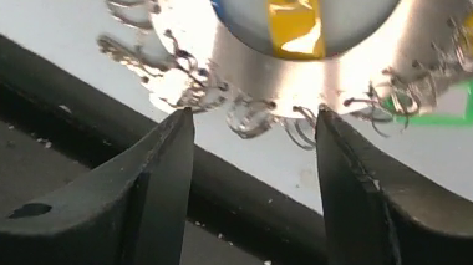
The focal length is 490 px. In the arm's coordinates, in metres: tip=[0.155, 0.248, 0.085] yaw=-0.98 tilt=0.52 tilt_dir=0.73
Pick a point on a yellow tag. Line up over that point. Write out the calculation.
Yellow tag: at (293, 6)
Where the gripper would land: (269, 43)
Gap right in the picture ≈ 0.011 m
Gap up in the picture ≈ 0.018 m
Picture right, in the arm's axes = (cos(yaw), sin(yaw)) = (cos(-0.98), sin(-0.98)) = (0.557, -0.830)
Picture up, in the arm's axes = (-sin(yaw), cos(yaw)) = (0.830, 0.557)
Move = gap right × picture right + gap up × picture up = 0.011 × (0.557, -0.830) + 0.018 × (0.830, 0.557) = (0.021, 0.001) m
New position = tip + move = (0.155, 0.248) + (0.021, 0.001) = (0.176, 0.249) m
Distance to move = √(0.021² + 0.001²) = 0.021 m
Lined up before moving (within 0.02 m)? 0.021 ≥ 0.02, so no
